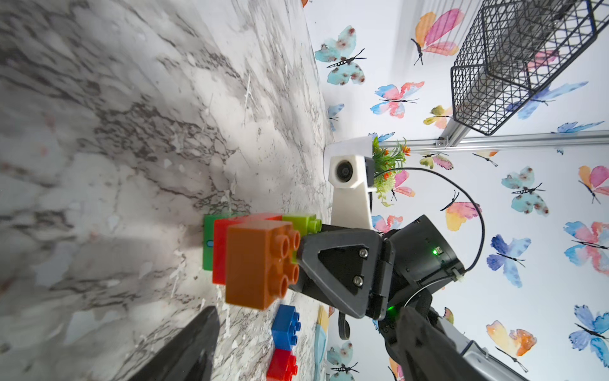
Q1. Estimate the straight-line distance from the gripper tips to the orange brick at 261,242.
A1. 3.8 centimetres

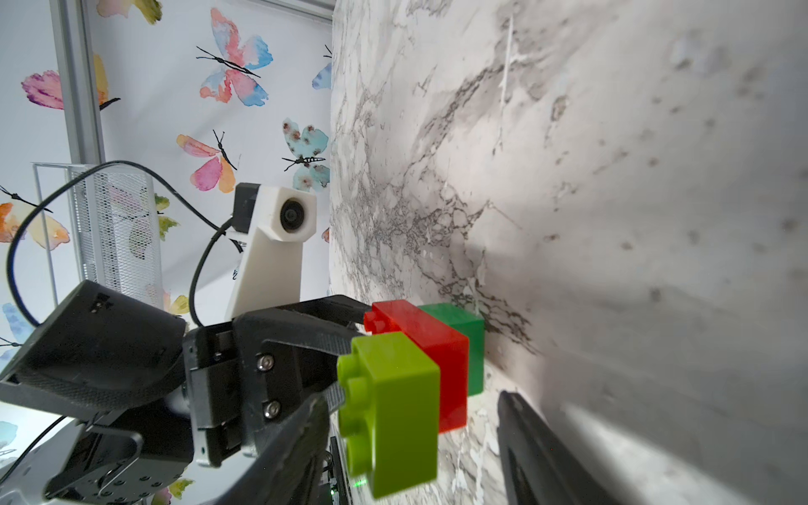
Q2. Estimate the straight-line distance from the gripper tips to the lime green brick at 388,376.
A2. 2.7 centimetres

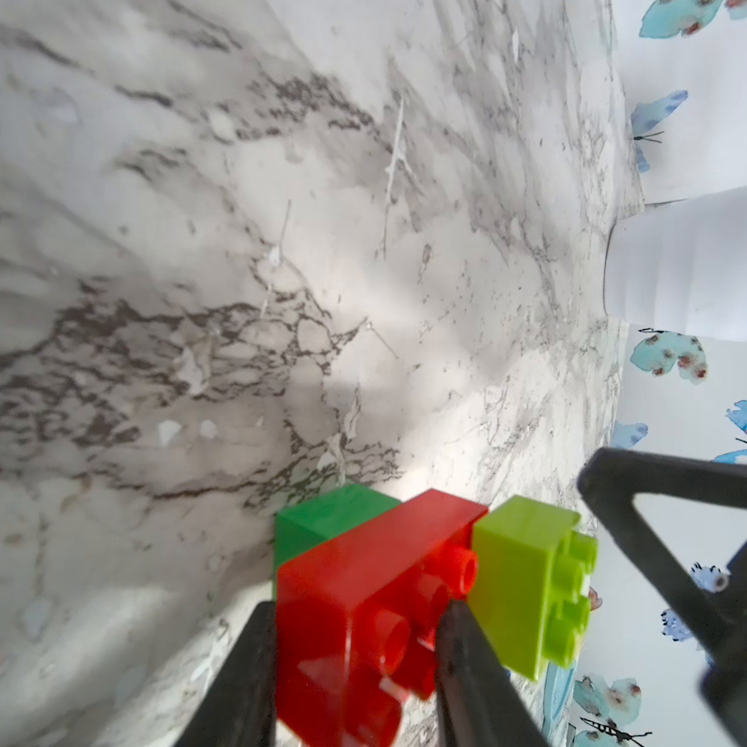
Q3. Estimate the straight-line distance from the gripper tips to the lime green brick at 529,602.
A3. 3.9 centimetres

